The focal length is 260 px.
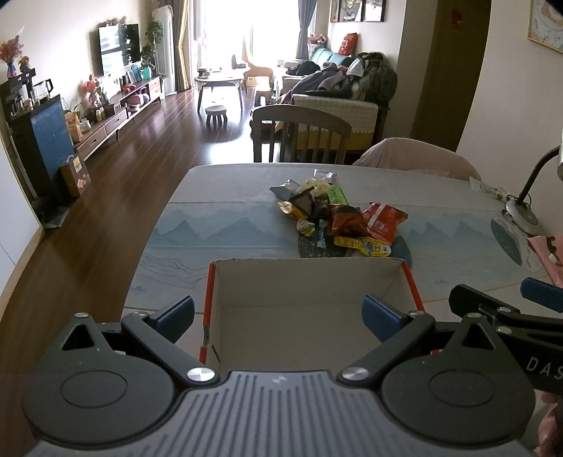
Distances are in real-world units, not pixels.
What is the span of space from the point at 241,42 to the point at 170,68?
130.3cm

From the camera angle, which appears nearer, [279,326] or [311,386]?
[311,386]

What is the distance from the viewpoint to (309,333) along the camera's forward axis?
0.379 meters

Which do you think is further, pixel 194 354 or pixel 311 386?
pixel 194 354

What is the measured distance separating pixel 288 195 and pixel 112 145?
9.467 ft

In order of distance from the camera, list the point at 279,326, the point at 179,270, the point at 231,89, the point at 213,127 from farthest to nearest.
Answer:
the point at 231,89 → the point at 213,127 → the point at 179,270 → the point at 279,326

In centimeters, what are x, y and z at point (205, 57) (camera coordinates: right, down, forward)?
(-129.2, -315.5, 379.5)

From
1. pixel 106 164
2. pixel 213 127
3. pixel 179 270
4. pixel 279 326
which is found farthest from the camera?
pixel 213 127

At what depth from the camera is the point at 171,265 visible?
1.513 feet

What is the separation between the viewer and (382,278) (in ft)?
1.244

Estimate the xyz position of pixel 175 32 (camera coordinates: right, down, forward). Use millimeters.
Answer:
(-1733, -3432, 3241)

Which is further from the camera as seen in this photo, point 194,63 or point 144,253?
point 194,63

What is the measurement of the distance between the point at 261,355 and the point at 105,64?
368.1 centimetres

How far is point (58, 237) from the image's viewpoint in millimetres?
1451

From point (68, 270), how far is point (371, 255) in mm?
1699

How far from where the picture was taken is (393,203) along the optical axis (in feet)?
2.086

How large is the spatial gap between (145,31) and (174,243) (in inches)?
172.99

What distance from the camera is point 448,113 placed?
1907mm

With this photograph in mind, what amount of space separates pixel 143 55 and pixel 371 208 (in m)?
4.373

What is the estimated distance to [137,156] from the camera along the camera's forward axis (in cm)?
232.1

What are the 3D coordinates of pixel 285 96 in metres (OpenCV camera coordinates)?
(0.065, -1.234, 2.127)

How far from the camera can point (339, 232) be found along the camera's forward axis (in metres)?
0.514

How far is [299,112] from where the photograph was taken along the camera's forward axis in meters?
1.083
